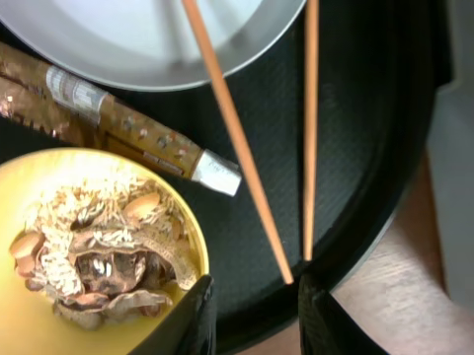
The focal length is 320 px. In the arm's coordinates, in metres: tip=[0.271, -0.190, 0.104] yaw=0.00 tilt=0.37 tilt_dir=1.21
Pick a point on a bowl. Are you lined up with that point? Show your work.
Bowl: pixel (4, 321)
Going straight down, the gripper lands at: (234, 208)
Offset right in the image ≈ -0.123 m
Offset up in the image ≈ -0.052 m
Image right, in the arm's axes = (cos(yaw), sin(yaw)) = (cos(0.00), sin(0.00)) = (1.000, 0.000)
Image up, in the arm's axes = (-sin(yaw), cos(yaw)) = (0.000, 1.000)
Move = offset right * image right + offset up * image up = -0.123 * (1.000, 0.000) + (-0.052) * (0.000, 1.000) = (-0.123, -0.052) m
Goal = tip + move = (0.271, -0.190) + (-0.123, -0.052) = (0.148, -0.242) m
Distance to move = sqrt((-0.123)^2 + (-0.052)^2) = 0.134 m
Lined up (within 0.02 m)? 0.134 >= 0.02, so no
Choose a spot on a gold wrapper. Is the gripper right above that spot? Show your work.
Gold wrapper: pixel (21, 88)
Going straight down, the gripper lands at: (234, 208)
Offset right in the image ≈ -0.117 m
Offset up in the image ≈ 0.072 m
Image right, in the arm's axes = (cos(yaw), sin(yaw)) = (cos(0.00), sin(0.00)) = (1.000, 0.000)
Image up, in the arm's axes = (-sin(yaw), cos(yaw)) = (0.000, 1.000)
Move = offset right * image right + offset up * image up = -0.117 * (1.000, 0.000) + 0.072 * (0.000, 1.000) = (-0.117, 0.072) m
Goal = tip + move = (0.271, -0.190) + (-0.117, 0.072) = (0.154, -0.118) m
Distance to move = sqrt((-0.117)^2 + 0.072^2) = 0.137 m
Lined up (within 0.02 m)? 0.137 >= 0.02, so no
